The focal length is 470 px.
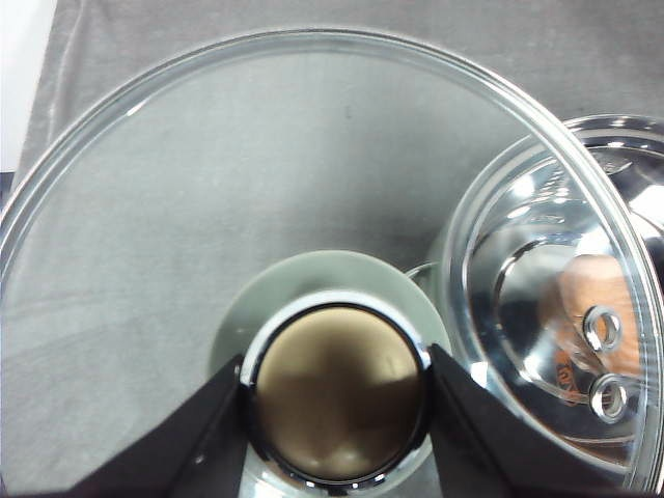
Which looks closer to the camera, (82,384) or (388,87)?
(82,384)

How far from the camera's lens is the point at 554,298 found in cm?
35.5

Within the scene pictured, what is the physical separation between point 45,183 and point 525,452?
0.157 metres

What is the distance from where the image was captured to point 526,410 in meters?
0.333

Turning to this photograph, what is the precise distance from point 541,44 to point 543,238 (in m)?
0.268

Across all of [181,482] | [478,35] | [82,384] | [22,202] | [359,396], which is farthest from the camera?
[478,35]

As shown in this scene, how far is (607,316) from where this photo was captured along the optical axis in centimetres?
32.3

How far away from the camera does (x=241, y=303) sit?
12.5 cm

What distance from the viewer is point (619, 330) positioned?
1.040ft

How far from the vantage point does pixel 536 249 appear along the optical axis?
14.65 inches

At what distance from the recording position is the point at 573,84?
498 mm

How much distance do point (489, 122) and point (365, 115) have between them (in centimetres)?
12.9

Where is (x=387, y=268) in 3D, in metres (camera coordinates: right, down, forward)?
(0.011, 0.005, 0.128)

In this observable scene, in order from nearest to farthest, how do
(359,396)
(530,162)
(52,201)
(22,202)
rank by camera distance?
(359,396) < (22,202) < (530,162) < (52,201)

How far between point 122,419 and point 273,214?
23.0 cm

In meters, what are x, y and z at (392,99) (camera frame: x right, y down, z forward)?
(0.051, -0.161, 0.508)

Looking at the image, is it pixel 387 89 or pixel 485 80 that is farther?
pixel 387 89

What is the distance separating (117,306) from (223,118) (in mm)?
224

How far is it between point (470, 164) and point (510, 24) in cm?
18.1

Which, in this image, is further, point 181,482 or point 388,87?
point 388,87

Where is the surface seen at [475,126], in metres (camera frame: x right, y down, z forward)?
(0.135, -0.127, 0.490)

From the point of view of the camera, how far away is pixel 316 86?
1.708 ft

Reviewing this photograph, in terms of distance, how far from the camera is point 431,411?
0.105m
